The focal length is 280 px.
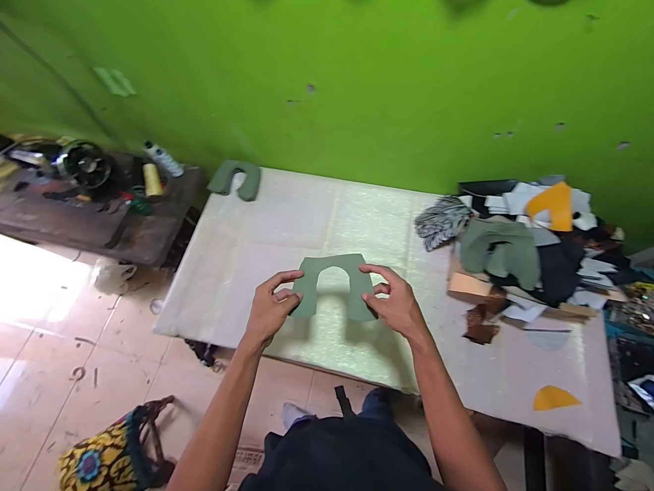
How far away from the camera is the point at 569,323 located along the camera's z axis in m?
0.73

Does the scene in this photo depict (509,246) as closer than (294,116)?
Yes

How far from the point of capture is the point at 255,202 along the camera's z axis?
36.87 inches

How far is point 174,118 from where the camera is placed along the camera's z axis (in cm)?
89.0

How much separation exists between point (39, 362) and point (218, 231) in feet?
4.73

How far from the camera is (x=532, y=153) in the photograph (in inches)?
26.35

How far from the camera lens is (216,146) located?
3.156 ft

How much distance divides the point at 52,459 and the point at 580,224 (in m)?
2.21

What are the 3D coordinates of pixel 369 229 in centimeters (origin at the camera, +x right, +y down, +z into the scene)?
(13.7, -5.2, 89.3)

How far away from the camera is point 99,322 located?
156.3 cm

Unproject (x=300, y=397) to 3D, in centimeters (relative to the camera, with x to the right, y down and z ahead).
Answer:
(-13.1, 74.7, 136.1)

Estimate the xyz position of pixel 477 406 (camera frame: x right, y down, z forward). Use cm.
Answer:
(37.0, 39.6, 67.8)

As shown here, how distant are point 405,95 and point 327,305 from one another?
56.8 cm

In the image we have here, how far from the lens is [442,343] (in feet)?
2.43

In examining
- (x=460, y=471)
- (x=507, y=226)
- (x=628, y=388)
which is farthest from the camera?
(x=628, y=388)

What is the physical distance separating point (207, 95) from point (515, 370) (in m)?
1.09

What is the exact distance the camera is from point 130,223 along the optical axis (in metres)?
0.94

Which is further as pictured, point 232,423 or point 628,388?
point 628,388

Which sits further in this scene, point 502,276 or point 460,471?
point 502,276

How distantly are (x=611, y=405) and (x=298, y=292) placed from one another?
79.2 centimetres

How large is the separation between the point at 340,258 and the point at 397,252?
0.38 meters

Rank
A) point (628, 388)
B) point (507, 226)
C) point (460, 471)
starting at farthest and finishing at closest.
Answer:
point (628, 388), point (507, 226), point (460, 471)

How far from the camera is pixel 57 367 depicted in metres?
1.45
